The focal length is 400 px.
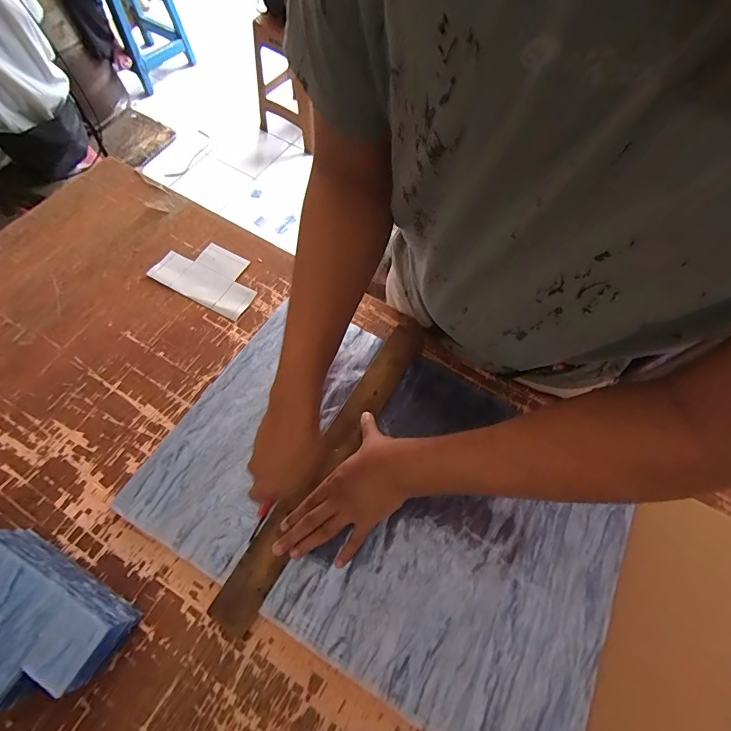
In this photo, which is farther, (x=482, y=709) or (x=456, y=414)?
(x=456, y=414)

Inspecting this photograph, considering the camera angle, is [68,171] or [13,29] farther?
[68,171]

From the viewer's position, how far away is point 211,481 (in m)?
0.498

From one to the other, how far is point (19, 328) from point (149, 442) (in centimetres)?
27.6

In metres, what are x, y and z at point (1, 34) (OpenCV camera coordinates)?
(-0.849, -0.771, 0.926)

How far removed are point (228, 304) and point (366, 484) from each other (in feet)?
1.180

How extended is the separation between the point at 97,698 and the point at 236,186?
2008 millimetres

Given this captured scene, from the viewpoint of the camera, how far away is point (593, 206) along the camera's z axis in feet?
0.671

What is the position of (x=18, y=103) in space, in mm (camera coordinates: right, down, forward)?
(-955, -722, 1094)

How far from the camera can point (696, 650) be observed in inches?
18.86

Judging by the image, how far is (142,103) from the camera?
224.2cm

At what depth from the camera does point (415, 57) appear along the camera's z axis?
208 millimetres

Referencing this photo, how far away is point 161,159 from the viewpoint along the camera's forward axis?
2036 mm

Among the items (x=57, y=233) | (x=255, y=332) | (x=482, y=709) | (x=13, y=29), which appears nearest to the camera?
(x=482, y=709)

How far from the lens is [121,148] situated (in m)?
2.063

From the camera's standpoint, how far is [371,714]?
1.354ft

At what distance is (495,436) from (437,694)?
11.44 inches

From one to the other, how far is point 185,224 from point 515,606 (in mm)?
751

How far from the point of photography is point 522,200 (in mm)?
230

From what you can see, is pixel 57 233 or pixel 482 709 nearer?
pixel 482 709

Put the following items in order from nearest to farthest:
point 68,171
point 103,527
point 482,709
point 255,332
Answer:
point 482,709 → point 103,527 → point 255,332 → point 68,171

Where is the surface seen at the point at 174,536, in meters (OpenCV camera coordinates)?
(-0.224, 0.201, 0.467)

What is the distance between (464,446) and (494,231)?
19.0 centimetres
